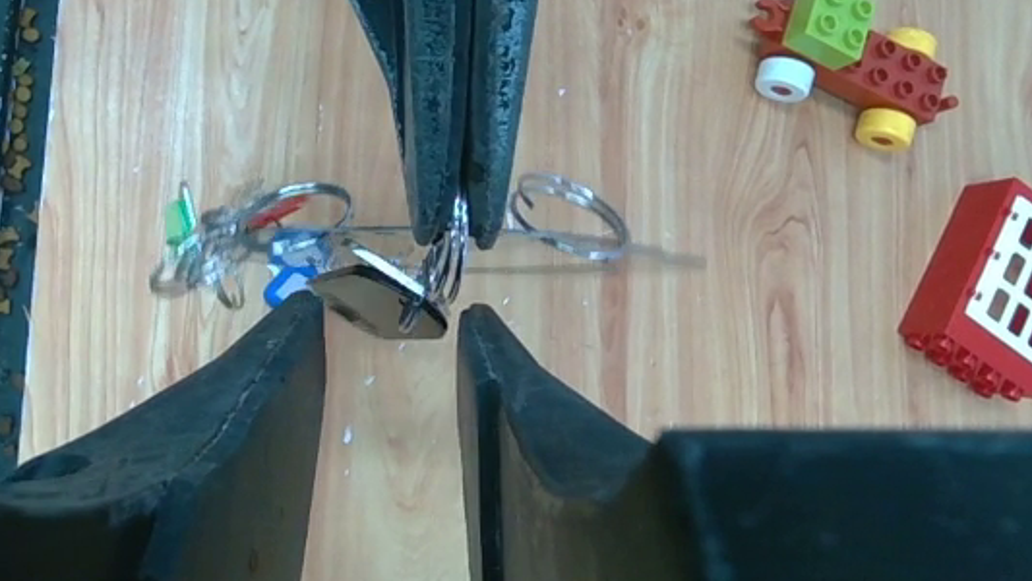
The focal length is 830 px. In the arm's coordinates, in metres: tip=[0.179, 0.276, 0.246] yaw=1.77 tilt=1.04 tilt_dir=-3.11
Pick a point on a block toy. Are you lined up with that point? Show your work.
Block toy: at (1001, 279)
Going straight down, the gripper lands at: (276, 325)
Offset right in the image ≈ 0.361 m
Offset up in the image ≈ 0.019 m
Image right, in the arm's axes = (cos(yaw), sin(yaw)) = (cos(1.77), sin(1.77)) = (-0.198, 0.980)
Image up, in the arm's axes = (-sin(yaw), cos(yaw)) = (-0.980, -0.198)
Move = offset right × image right + offset up × image up = 0.361 × (-0.198, 0.980) + 0.019 × (-0.980, -0.198) = (-0.090, 0.350) m
New position = tip + move = (0.179, 0.276) + (-0.090, 0.350) = (0.089, 0.626) m
Length of the move = √((-0.090)² + 0.350²) = 0.361 m
Lined up (within 0.02 m)? 0.361 ≥ 0.02, so no
